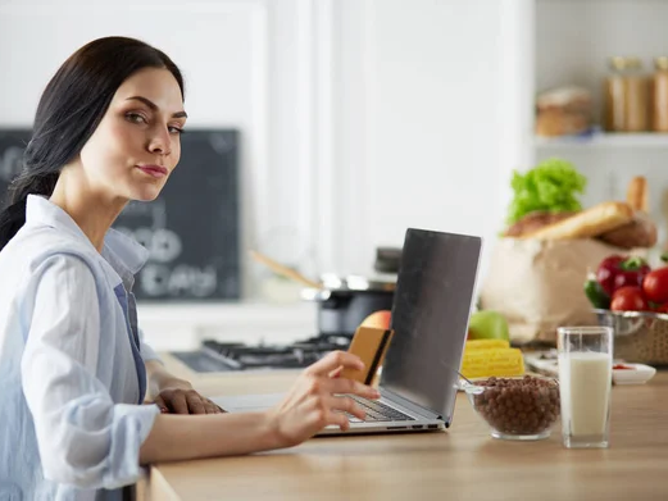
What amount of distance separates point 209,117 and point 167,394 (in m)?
2.97

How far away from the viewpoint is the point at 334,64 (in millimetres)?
4426

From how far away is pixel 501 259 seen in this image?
2440 millimetres

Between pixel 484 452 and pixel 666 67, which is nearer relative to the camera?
pixel 484 452

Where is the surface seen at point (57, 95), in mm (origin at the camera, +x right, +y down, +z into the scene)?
(-374, -210, 1513)

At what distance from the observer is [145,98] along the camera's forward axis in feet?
4.82

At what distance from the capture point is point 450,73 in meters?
4.46

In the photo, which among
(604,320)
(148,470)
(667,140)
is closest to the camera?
(148,470)

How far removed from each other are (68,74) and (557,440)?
31.2 inches

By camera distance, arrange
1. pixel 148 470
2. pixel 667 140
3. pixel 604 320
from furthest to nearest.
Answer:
pixel 667 140 → pixel 604 320 → pixel 148 470

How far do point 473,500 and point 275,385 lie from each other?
2.95 feet

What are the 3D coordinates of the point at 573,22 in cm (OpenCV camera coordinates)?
(93, -89, 440)

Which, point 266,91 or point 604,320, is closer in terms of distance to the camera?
point 604,320

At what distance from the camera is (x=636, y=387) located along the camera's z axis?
6.06ft

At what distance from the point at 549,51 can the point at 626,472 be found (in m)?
3.38

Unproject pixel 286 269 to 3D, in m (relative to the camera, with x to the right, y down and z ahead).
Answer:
(-0.10, 0.04, 2.48)

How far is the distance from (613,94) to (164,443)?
3.38 meters

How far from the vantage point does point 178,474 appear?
3.91 feet

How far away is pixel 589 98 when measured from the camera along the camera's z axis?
4217mm

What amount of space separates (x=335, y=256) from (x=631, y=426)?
9.85 feet

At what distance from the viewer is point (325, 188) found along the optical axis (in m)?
4.45

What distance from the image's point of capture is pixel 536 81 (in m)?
4.39

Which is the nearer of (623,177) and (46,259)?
(46,259)
